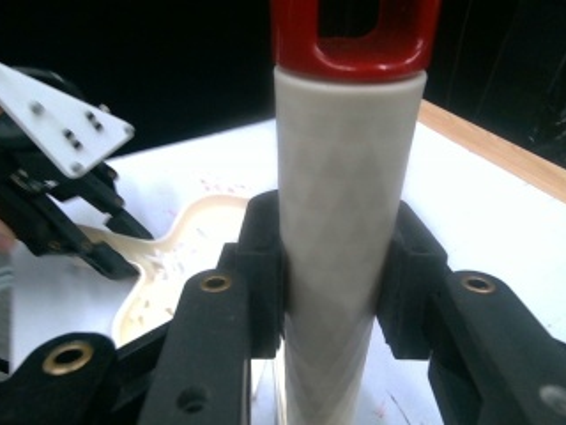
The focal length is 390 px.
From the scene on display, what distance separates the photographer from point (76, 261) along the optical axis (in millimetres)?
327

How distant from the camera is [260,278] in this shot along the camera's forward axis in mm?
78

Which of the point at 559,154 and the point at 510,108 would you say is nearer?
the point at 510,108

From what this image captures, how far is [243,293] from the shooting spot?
70 mm

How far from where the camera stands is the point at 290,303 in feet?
0.294

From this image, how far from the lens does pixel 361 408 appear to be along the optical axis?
23.2 cm

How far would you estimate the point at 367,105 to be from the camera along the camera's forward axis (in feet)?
0.198

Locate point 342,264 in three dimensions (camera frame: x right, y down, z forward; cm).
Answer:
(1.2, 1.1, 7.8)

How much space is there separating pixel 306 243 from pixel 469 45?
143.6 centimetres

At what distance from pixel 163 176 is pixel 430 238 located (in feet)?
1.265

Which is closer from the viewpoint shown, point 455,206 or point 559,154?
point 455,206

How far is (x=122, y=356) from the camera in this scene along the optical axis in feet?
0.215

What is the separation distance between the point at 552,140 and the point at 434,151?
1501 mm

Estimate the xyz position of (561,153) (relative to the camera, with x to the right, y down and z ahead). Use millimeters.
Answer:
(1225, -261, 1645)

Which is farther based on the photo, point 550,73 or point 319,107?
point 550,73

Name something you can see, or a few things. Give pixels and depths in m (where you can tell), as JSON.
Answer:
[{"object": "red cap", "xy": [351, 41]}, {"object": "dustpan", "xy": [175, 257], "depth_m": 0.330}]

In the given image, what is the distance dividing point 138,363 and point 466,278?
62mm

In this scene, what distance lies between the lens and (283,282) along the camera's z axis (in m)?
0.089
